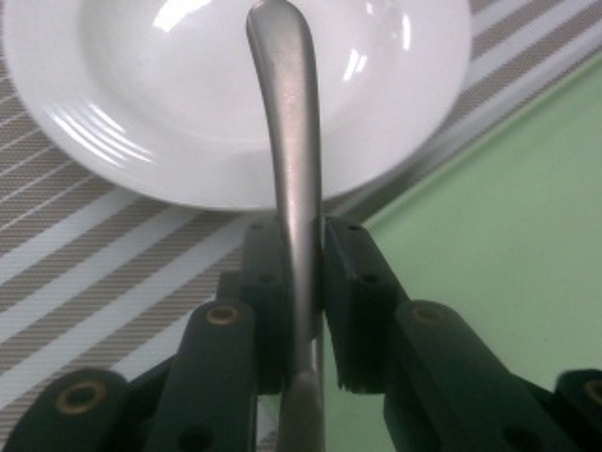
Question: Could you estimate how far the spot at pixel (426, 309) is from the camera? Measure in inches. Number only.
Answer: 2.9

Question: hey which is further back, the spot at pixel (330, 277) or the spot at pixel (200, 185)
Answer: spot at pixel (200, 185)

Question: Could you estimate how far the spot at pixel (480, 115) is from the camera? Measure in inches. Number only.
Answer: 8.7

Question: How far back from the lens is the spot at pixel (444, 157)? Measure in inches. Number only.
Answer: 8.3

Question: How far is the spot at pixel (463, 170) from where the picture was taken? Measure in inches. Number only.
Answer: 8.0

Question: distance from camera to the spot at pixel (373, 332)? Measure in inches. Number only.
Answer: 3.0

